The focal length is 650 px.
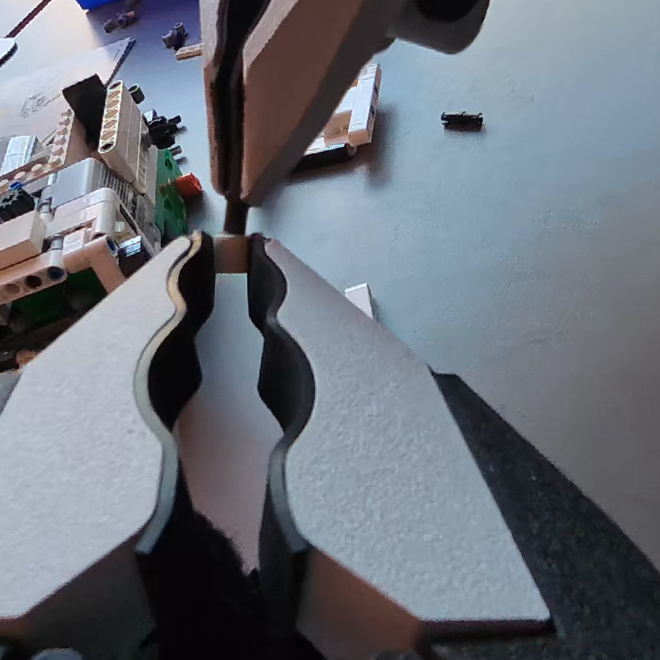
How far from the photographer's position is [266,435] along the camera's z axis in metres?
0.206

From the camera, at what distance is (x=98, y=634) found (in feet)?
0.213

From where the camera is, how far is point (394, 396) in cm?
9.5

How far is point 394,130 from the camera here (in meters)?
0.288

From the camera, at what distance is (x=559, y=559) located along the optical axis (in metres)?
0.075

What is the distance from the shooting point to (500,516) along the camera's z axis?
0.260ft
